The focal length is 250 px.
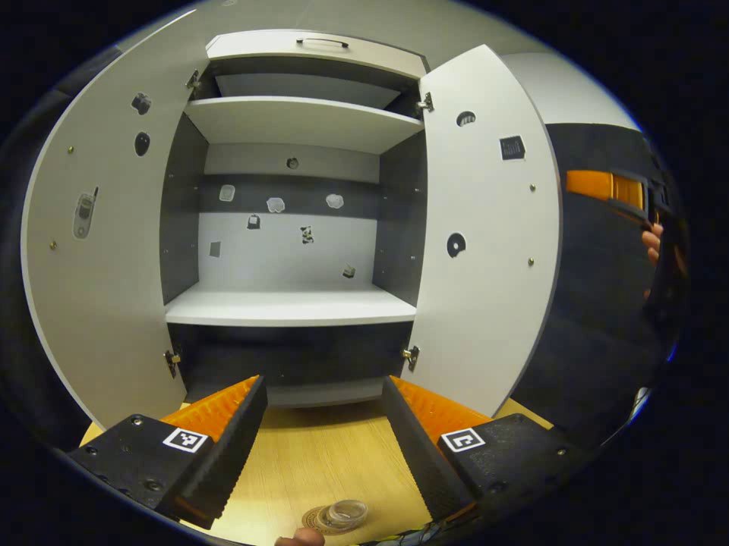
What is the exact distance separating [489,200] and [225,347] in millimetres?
640

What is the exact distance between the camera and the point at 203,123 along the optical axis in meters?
0.343

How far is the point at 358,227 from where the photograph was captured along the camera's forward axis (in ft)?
2.160

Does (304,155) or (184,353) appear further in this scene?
(304,155)

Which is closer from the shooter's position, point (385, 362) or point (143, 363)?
point (143, 363)

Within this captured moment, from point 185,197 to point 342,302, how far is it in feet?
1.362

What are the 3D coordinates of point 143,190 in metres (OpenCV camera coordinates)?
(-0.270, -0.123, 0.191)

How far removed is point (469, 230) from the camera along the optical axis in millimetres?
322

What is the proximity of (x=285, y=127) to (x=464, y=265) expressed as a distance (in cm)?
49.2

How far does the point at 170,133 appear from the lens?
0.720 ft

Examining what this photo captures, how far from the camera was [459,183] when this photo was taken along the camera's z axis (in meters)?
0.342

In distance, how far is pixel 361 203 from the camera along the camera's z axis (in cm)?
64.8

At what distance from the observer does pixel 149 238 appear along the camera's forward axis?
9.07 inches

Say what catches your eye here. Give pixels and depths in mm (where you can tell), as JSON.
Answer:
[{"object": "wooden table", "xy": [311, 462]}, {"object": "round coaster", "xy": [319, 520]}, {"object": "cabinet", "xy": [295, 227], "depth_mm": 593}]

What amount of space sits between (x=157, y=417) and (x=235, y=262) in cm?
46.3

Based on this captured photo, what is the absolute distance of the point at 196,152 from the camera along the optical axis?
0.386m

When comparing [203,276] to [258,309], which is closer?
[258,309]

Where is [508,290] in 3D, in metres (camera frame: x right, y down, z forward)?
(0.176, 0.023, 0.257)
